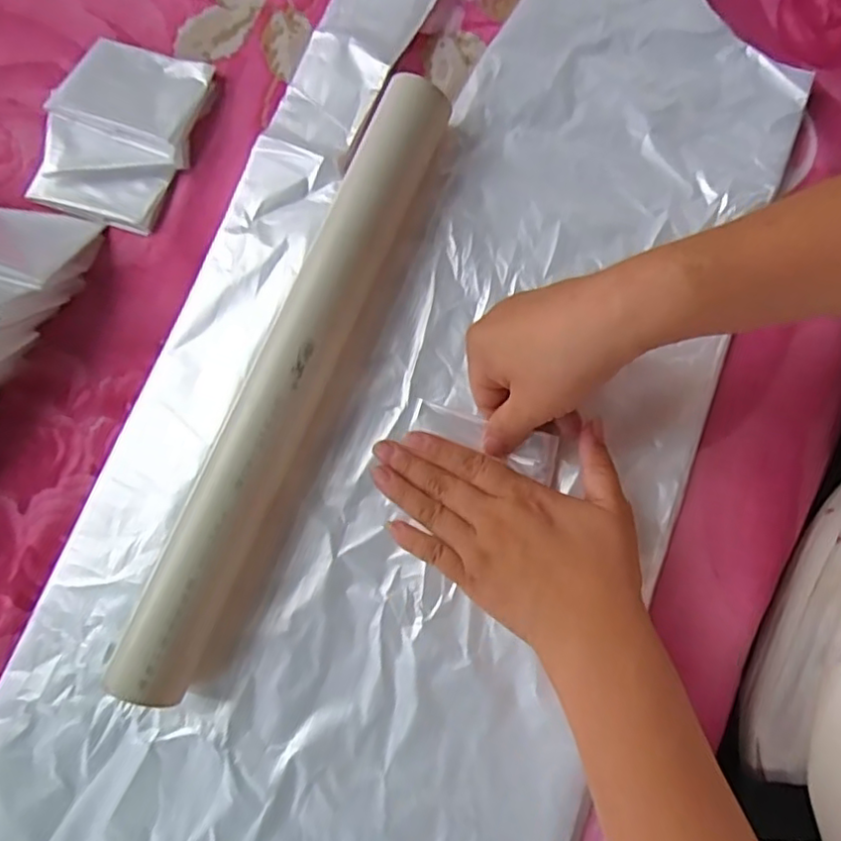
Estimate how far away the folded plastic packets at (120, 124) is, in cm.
39.8
